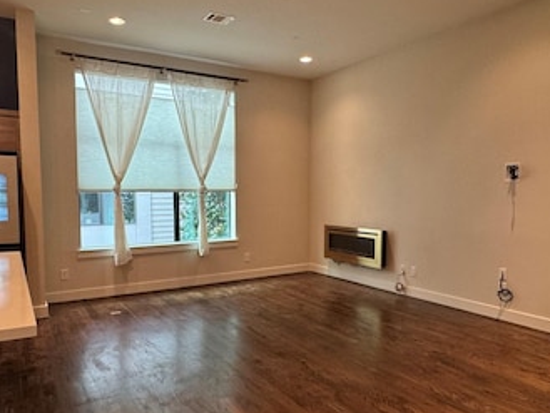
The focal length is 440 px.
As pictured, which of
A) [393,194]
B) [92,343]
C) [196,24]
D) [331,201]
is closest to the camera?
[92,343]

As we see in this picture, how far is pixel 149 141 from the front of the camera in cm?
554

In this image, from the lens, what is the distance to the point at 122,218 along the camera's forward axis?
5252mm

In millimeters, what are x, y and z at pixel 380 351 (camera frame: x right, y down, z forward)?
(839, 1159, 3397)

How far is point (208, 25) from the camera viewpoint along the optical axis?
15.2 ft

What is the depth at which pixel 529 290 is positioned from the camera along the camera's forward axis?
401 cm

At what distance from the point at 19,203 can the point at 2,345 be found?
1.41 meters

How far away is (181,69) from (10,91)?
1990mm

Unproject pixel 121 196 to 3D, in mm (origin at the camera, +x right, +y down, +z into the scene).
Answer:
(-1861, -110, 5326)

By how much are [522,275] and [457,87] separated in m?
2.03

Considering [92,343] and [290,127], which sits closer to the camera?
[92,343]

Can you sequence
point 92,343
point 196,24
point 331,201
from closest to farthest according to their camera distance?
1. point 92,343
2. point 196,24
3. point 331,201

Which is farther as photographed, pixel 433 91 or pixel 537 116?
pixel 433 91

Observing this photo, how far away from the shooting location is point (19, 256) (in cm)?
279

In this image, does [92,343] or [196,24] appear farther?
[196,24]

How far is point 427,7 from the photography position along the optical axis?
4156mm

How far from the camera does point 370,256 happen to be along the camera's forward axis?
5.65 metres

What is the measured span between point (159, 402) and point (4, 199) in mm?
2760

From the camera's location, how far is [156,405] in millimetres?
2564

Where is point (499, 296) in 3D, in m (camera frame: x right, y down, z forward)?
(2.22, 0.90, 4.25)

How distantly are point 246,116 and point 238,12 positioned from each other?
207cm

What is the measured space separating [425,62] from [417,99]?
41 centimetres

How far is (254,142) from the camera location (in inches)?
251
